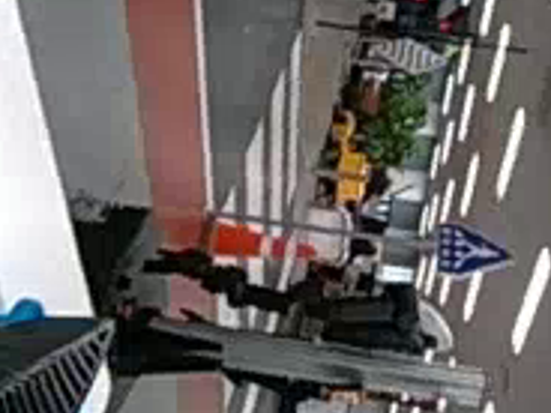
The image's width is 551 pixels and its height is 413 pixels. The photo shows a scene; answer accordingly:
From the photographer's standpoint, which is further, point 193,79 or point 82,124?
point 193,79

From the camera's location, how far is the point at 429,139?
12.396m

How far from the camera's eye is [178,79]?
11.353 ft

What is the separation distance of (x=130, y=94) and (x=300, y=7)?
430.2cm

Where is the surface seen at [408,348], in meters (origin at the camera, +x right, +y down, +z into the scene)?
(0.453, 0.477, 2.196)

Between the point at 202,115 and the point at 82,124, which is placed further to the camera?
the point at 202,115

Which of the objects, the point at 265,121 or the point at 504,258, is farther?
the point at 265,121

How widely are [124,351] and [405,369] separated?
0.927 meters

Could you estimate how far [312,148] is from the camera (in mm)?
9009

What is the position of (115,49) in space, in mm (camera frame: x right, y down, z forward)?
(-647, -646, 2678)

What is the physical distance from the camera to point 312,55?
7.881 metres

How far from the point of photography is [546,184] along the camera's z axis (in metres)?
5.831

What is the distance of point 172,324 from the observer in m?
2.311

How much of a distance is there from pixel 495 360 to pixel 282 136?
3368 millimetres

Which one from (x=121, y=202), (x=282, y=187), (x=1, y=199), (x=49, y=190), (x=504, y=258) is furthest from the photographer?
(x=282, y=187)

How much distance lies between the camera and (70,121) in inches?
95.03

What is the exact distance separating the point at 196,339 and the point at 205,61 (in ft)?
6.842

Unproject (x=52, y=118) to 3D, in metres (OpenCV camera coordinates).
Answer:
(-0.755, -0.308, 2.285)

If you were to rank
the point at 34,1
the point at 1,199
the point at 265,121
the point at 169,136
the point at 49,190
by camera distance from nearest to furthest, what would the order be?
the point at 1,199
the point at 49,190
the point at 34,1
the point at 169,136
the point at 265,121

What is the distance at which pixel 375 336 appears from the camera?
2165 mm

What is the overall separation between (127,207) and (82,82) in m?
0.508

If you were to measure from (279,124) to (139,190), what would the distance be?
3474 millimetres

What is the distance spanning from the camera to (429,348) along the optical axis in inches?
90.75
